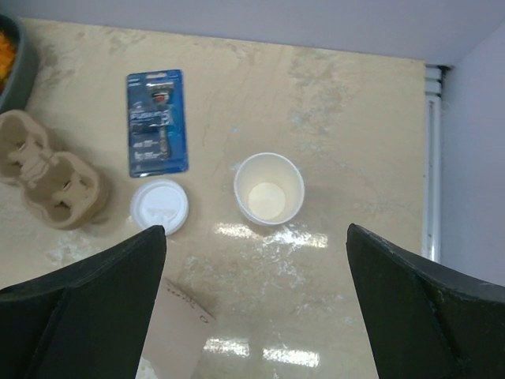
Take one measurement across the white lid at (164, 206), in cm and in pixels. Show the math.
Physical span ≈ 9.3 cm
Edges: (133, 198), (187, 212)
Span in the image = √((187 - 133)² + (212 - 198)²) = 56 px
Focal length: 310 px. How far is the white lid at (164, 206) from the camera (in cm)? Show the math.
Depth = focal length × physical span / span in the image = 310 × 9.3 / 56 = 51.5 cm
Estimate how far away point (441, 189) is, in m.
0.559
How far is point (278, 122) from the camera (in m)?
0.555
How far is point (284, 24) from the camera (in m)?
0.534
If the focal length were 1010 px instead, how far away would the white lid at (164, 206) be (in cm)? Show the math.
Depth = focal length × physical span / span in the image = 1010 × 9.3 / 56 = 167.7 cm
